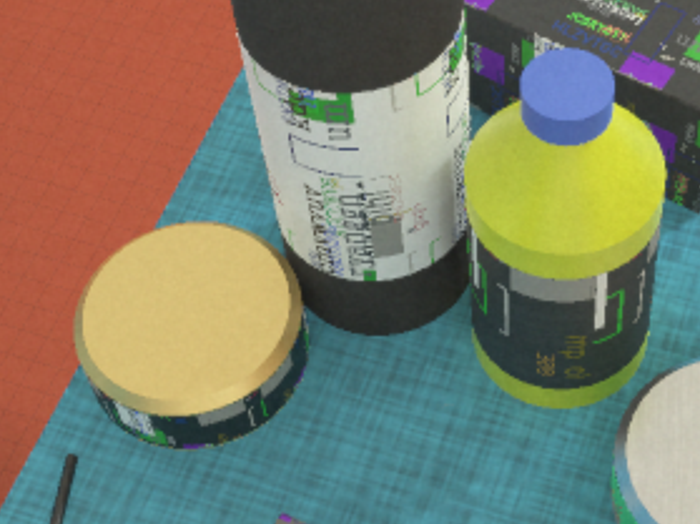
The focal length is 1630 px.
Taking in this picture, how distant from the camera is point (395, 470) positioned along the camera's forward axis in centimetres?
61.3

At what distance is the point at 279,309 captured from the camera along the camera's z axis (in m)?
0.615

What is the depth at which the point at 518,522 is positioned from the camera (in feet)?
1.956

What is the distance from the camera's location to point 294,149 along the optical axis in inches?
21.89

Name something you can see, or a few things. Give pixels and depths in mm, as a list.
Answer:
- box (631, 11): 640 mm
- bottle (563, 234): 530 mm
- can (191, 334): 612 mm

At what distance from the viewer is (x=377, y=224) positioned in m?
0.582

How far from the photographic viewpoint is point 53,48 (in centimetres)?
171.1
